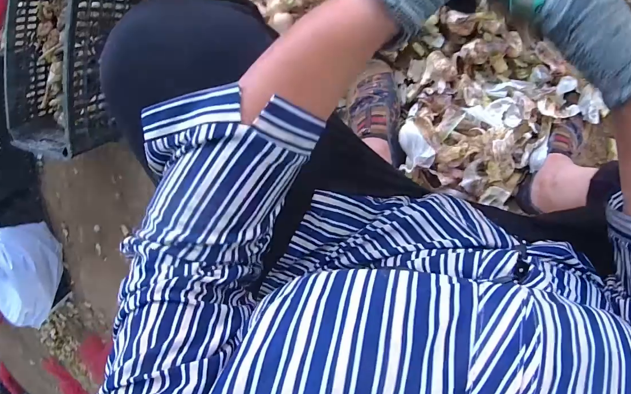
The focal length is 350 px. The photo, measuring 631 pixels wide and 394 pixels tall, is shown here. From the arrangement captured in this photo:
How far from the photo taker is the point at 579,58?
5.77 inches

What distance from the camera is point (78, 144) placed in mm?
552

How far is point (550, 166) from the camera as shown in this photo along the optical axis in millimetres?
452

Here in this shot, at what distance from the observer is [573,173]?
0.40 meters

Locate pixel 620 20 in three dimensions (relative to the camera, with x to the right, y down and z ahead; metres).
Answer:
(0.169, -0.099, 0.121)

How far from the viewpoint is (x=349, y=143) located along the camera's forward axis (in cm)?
33.0

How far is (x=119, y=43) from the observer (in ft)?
0.71

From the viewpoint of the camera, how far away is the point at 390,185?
33.1 cm

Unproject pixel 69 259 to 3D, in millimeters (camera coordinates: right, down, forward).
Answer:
(-1006, 271, 1144)

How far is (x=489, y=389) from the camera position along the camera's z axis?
125 millimetres

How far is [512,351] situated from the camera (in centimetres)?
13.1

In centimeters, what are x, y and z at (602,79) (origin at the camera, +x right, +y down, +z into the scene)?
(16.2, -6.6, 14.2)
